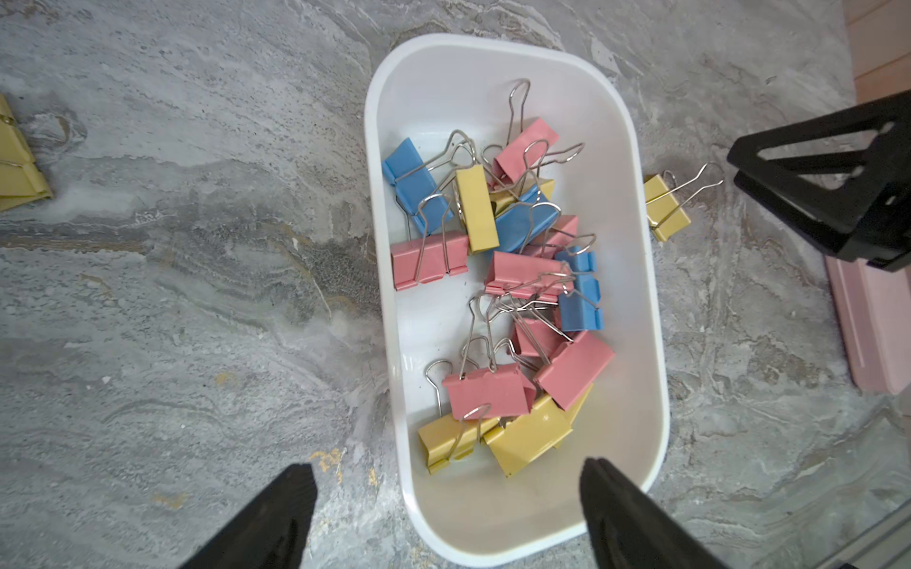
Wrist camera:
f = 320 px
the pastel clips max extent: 5.5 cm
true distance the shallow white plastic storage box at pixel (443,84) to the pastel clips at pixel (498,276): 10.5 cm
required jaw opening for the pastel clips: 2.6 cm
